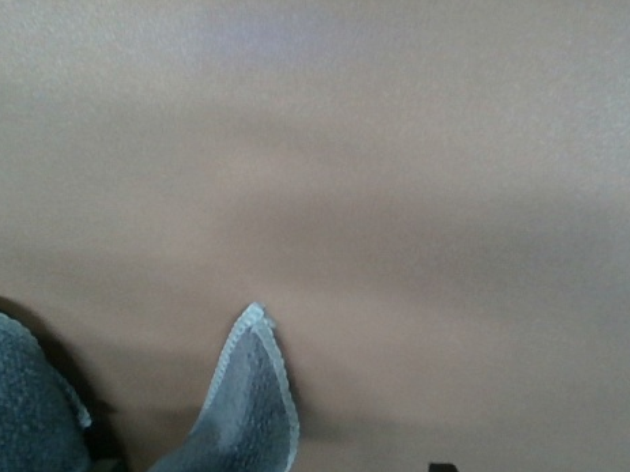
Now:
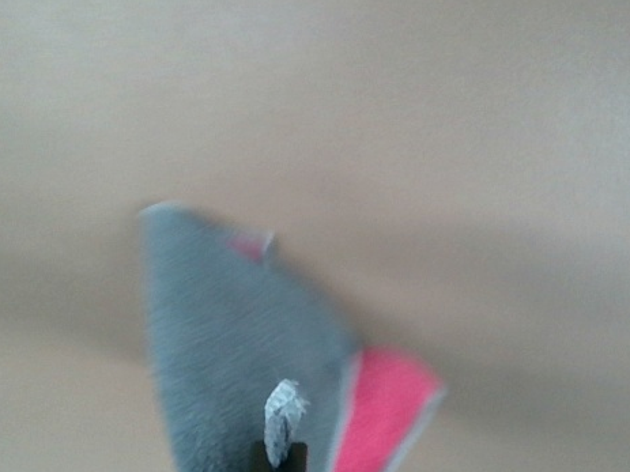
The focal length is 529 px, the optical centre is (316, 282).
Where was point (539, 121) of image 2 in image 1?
[584, 56]
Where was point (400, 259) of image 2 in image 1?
[330, 319]
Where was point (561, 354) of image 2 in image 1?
out of view
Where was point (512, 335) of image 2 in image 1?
[533, 444]
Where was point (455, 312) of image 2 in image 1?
[432, 408]
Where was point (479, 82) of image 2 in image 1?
out of view
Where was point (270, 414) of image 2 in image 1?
moved
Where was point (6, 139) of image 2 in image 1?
out of view
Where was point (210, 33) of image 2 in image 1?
out of view
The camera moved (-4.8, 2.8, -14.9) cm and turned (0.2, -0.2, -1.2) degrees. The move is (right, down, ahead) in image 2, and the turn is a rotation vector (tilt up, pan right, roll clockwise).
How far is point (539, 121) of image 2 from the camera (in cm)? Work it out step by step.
In image 1: (584, 56)
Lens distortion: small
With the camera's turn undone = (584, 56) rotated by (-0.2, 0.2, 1.2) degrees = (591, 63)
Shift in y = 63 - 121 = -58 px
Pixels from centre = 63 - 282 = -219 px
Depth = (focal length * move down - pixels from centre * move ahead) / shift = (529 * 2.8 - (-219) * (-14.9)) / (-58) = (1481.2 - 3263.1) / (-58) = -1781.9 / (-58) = 30.7 cm
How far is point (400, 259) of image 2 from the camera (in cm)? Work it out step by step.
In image 1: (330, 319)
Lens distortion: small
With the camera's turn undone = (330, 319) rotated by (-0.2, 0.2, 1.2) degrees = (331, 321)
Shift in x = 331 - 400 = -69 px
Pixels from centre = 331 - 316 = 15 px
Depth = (focal length * move right - pixels from centre * move ahead) / shift = (529 * (-4.8) - 15 * (-14.9)) / (-69) = (-2539.2 - (-223.5)) / (-69) = -2315.7 / (-69) = 33.6 cm
